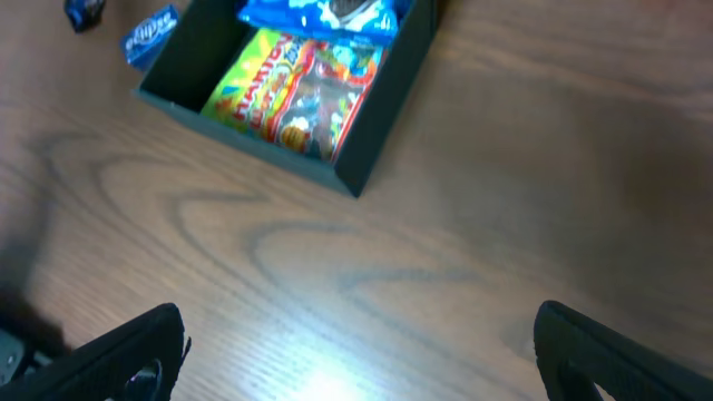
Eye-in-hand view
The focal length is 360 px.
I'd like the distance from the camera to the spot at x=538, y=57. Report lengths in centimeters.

about 32.3 cm

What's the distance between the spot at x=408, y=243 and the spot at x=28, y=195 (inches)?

about 16.8 in

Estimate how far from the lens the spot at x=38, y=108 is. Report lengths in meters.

about 0.435 m

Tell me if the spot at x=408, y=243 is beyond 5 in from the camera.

yes

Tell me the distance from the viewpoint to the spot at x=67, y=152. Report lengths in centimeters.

about 40.8 cm

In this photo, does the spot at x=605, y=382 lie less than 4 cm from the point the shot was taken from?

no

